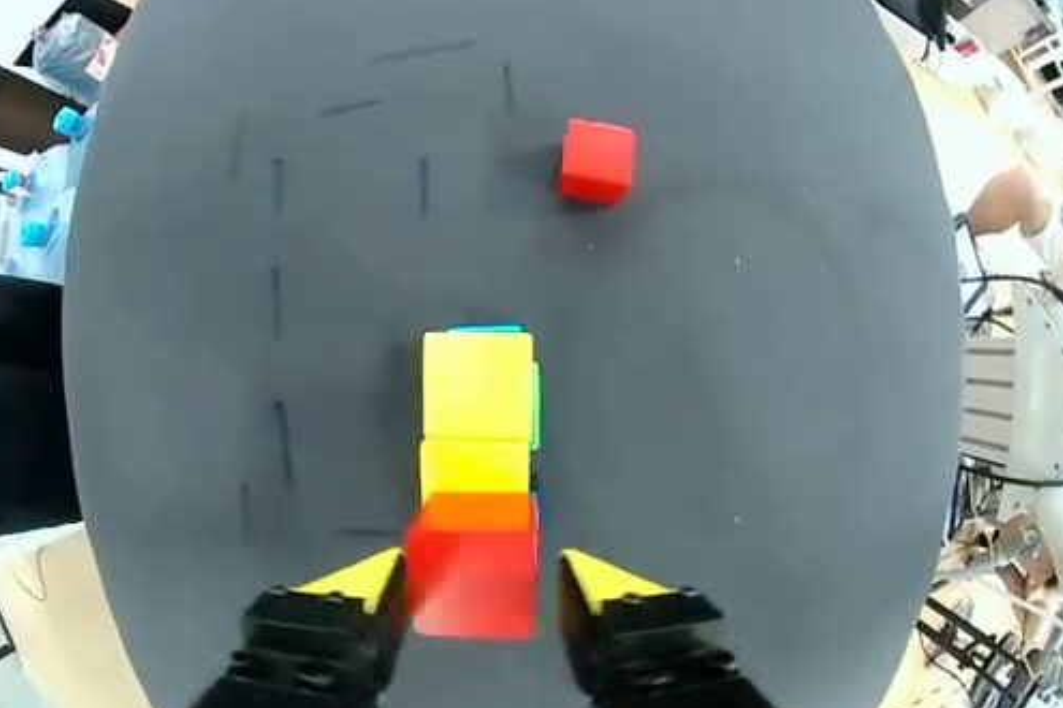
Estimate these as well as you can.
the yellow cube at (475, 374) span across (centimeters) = 3.0
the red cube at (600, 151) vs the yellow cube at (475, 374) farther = red cube
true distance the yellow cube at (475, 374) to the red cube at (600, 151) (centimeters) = 12.3
